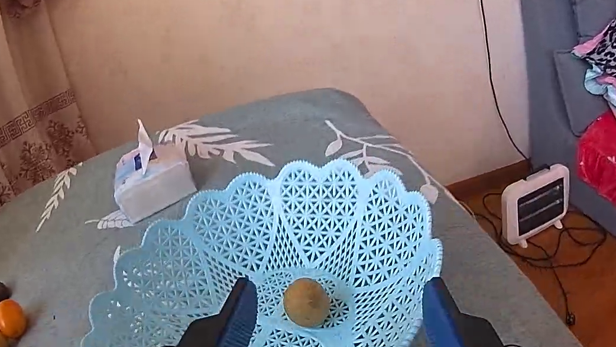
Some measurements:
the brown kiwi broader than 4 cm
True or false?
=> false
Compute the depth of the small heater in camera coordinates.
=> It's about 114.9 cm away.
How far does the camera sit from the brown kiwi?
=> It's roughly 19.4 cm from the lens.
